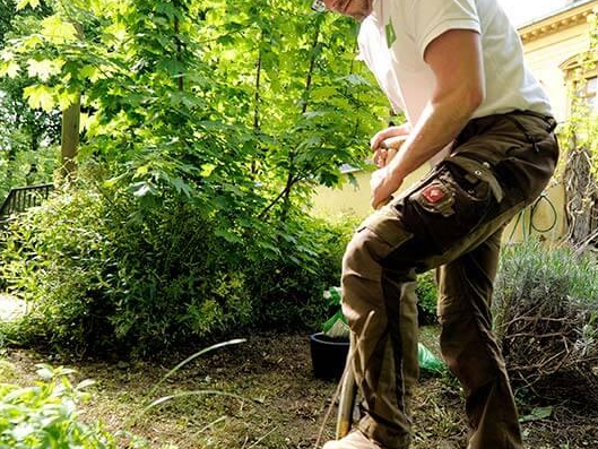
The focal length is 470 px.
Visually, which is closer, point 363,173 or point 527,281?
point 527,281

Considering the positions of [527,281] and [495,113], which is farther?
[527,281]

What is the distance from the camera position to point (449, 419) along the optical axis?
2.18m

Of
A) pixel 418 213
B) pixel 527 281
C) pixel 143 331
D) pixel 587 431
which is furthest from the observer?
pixel 143 331

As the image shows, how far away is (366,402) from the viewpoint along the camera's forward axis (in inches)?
51.7

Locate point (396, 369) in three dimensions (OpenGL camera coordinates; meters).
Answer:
(0.28, -0.42, -1.32)

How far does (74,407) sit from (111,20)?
361cm

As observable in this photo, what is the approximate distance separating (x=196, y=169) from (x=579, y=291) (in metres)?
2.28

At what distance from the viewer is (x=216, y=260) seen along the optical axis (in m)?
3.24

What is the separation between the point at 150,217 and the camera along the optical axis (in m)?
3.13

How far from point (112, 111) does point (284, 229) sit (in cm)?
139

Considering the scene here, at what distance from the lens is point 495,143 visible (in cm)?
135

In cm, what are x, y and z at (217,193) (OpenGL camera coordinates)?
(-52, 18, -309)

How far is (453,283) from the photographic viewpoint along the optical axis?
161 centimetres

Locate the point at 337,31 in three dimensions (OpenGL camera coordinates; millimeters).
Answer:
(293, 1406, -3613)

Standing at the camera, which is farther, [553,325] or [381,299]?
[553,325]

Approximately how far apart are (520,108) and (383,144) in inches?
20.9

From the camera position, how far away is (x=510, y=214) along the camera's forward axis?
4.71 ft

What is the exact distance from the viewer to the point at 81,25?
3.92 metres

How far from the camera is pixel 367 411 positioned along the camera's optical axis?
1.31 m

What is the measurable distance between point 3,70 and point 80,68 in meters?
0.64

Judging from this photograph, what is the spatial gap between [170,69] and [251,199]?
0.93 m

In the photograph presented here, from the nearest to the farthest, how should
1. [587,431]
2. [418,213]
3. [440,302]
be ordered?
1. [418,213]
2. [440,302]
3. [587,431]
